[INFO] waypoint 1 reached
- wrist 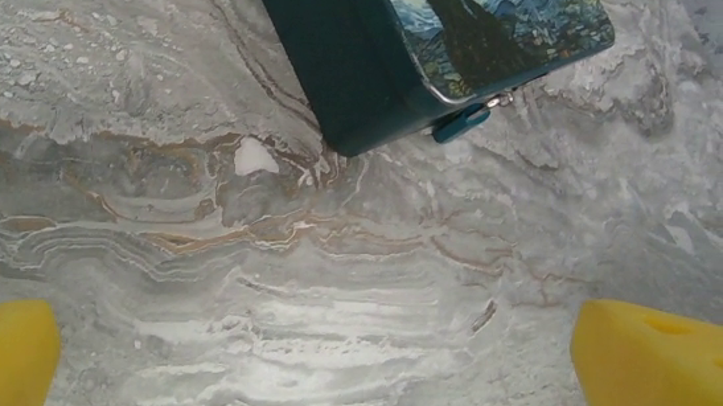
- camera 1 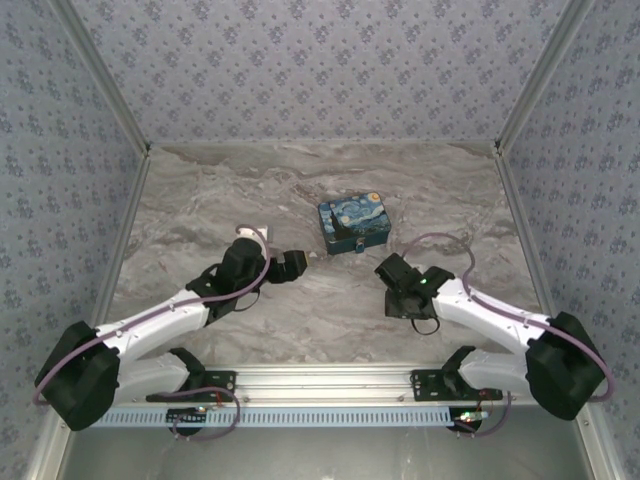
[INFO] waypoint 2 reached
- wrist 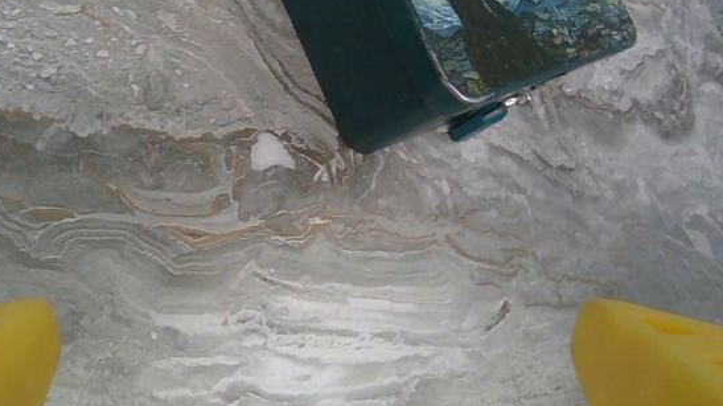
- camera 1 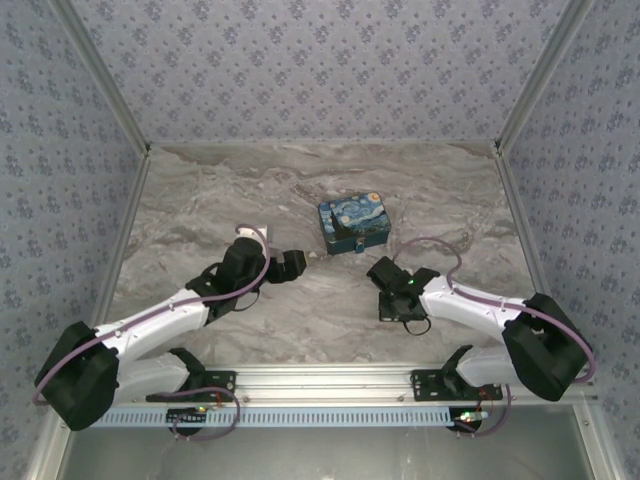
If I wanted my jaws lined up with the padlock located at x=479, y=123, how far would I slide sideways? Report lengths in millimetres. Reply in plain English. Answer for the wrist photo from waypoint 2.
Something like 91 millimeters to the right.
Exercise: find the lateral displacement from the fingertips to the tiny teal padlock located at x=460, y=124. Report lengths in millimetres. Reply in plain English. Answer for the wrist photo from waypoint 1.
For the tiny teal padlock located at x=460, y=124: 81 millimeters to the right.
